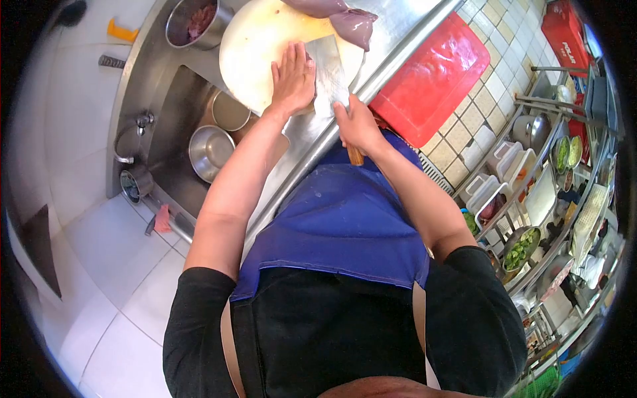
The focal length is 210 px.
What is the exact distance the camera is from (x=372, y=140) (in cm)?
36.1

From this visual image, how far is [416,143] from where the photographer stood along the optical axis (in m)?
0.781

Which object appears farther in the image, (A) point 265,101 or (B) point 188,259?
(A) point 265,101

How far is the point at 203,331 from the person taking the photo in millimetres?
148

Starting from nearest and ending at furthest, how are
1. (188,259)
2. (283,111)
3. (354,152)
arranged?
(188,259) < (283,111) < (354,152)

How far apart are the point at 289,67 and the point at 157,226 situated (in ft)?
2.624

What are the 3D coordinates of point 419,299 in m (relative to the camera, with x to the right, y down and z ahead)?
(0.089, 0.099, 0.146)

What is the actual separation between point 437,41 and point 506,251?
4.024ft

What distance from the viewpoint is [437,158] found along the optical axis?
1.313m

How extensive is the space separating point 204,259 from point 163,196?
29.51 inches

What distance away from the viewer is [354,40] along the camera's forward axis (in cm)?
37.1

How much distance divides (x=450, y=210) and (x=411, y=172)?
100 millimetres

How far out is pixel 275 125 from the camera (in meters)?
0.366

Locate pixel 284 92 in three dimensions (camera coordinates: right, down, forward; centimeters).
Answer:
(-7.3, -19.9, 39.1)

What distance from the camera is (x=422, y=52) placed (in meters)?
0.616

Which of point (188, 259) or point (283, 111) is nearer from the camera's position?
point (188, 259)

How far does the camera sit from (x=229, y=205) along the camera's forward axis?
0.305 meters

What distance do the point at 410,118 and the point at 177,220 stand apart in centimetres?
108.0

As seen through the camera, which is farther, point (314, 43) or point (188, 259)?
point (314, 43)

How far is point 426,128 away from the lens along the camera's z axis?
29.74 inches

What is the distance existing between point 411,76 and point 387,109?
0.180 m

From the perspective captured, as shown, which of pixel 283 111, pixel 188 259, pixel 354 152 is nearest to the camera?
pixel 188 259

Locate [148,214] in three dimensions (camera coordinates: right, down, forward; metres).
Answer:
(-0.765, 0.120, 0.674)
